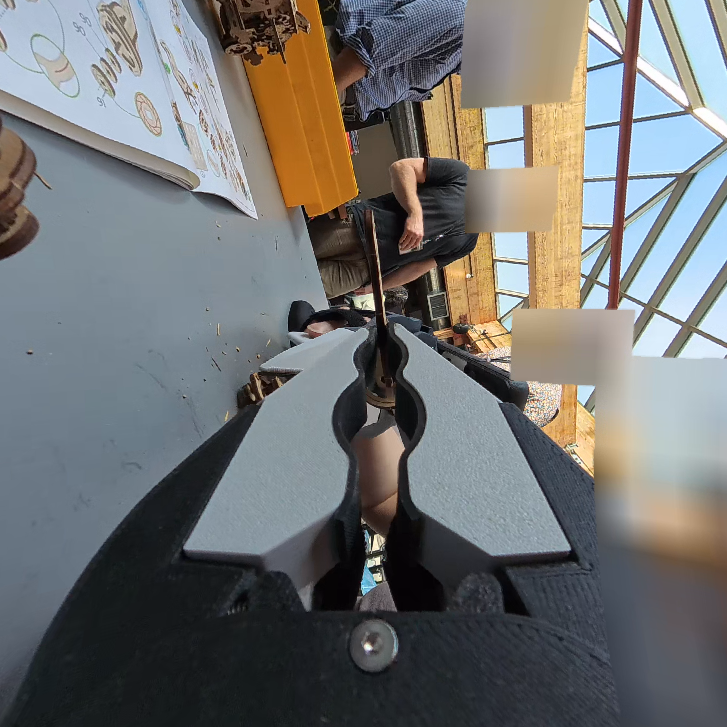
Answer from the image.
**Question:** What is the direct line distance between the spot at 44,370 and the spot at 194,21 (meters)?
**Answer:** Approximately 0.348 m.

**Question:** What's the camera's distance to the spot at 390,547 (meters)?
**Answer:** Approximately 0.321 m.

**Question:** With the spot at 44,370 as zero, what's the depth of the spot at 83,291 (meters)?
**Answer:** Approximately 0.020 m.

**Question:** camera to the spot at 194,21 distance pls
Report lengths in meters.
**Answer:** Approximately 0.319 m.

